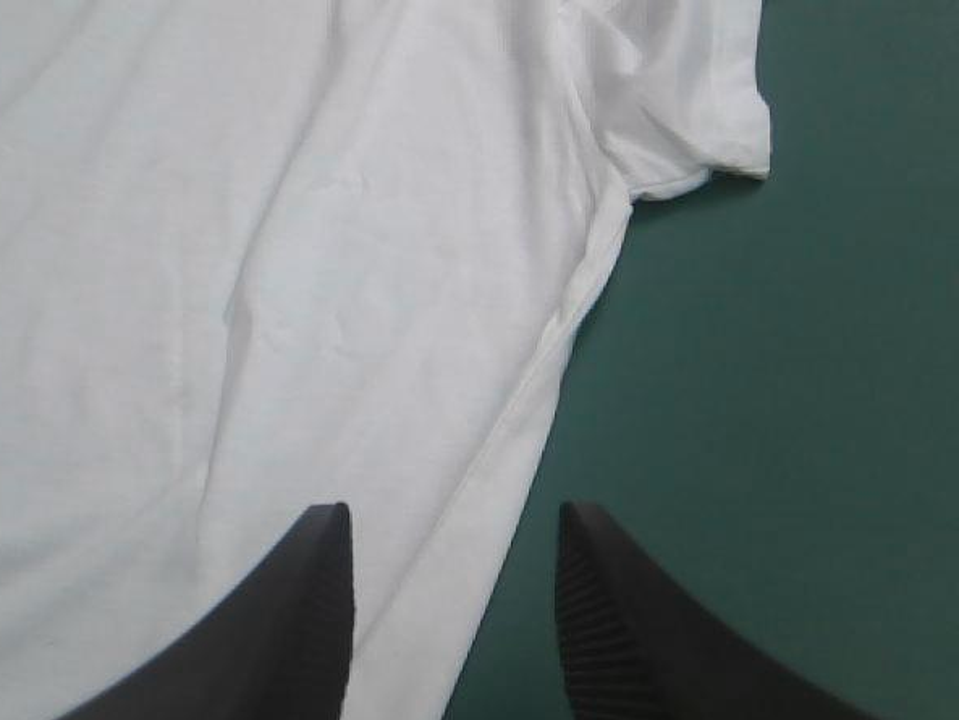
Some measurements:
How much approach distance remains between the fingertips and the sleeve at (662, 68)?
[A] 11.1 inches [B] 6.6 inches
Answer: [A]
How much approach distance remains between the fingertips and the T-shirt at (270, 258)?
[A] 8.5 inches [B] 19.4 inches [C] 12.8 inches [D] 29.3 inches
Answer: [A]
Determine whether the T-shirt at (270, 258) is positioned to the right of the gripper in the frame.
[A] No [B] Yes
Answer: [A]
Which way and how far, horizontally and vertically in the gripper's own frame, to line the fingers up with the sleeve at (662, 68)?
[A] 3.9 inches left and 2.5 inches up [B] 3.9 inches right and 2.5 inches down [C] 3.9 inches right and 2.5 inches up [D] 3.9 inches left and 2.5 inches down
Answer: [C]
